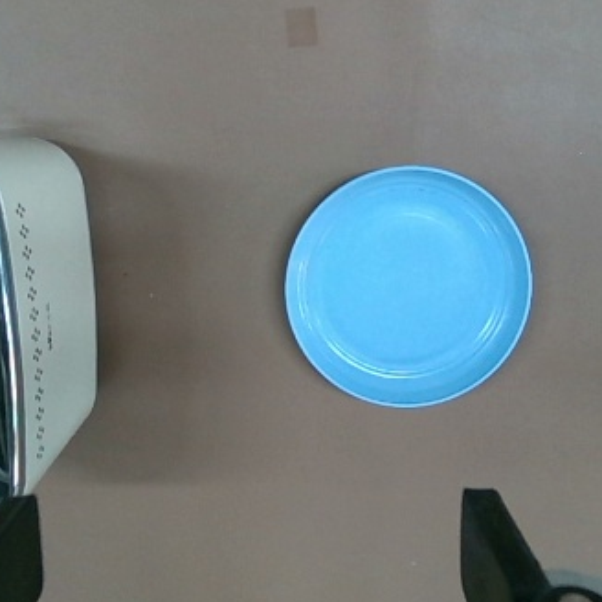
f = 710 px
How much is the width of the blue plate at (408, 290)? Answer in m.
Looks like 0.198m.
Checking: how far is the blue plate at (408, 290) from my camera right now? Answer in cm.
That's 58.9cm.
